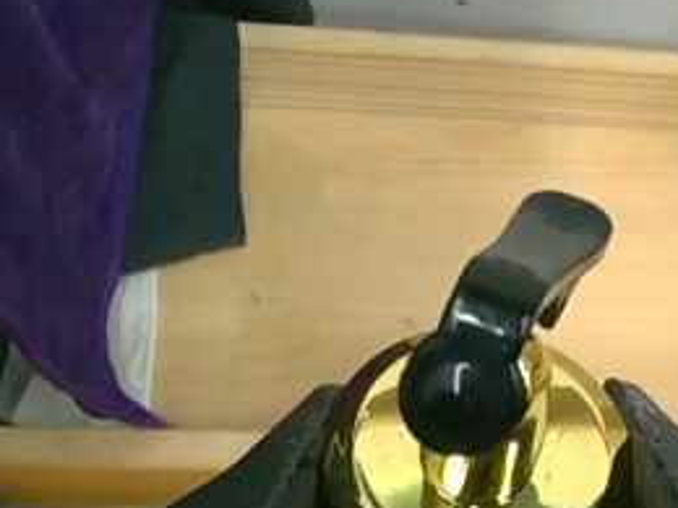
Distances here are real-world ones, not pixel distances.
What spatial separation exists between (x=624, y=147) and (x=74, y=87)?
1.053 ft

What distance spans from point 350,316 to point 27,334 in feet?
0.62

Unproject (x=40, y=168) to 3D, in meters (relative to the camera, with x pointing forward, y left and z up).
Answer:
(0.339, 0.094, 0.027)

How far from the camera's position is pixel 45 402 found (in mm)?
432

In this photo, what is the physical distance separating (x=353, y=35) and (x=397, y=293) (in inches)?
5.38

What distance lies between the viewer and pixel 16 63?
0.30 m

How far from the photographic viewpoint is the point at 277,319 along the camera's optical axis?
1.623 feet

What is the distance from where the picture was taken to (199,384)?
1.560 feet

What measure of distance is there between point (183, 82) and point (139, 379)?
0.15 meters

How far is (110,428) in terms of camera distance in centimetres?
41.5

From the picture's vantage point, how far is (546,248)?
0.348 feet

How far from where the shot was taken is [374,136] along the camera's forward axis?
55.6 cm

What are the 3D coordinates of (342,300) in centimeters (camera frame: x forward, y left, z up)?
(50.1, -0.3, -2.3)

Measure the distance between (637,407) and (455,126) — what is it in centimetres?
44.4

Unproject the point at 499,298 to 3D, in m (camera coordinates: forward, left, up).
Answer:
(0.101, -0.016, -0.004)

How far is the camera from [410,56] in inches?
20.79

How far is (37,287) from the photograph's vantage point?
1.147ft
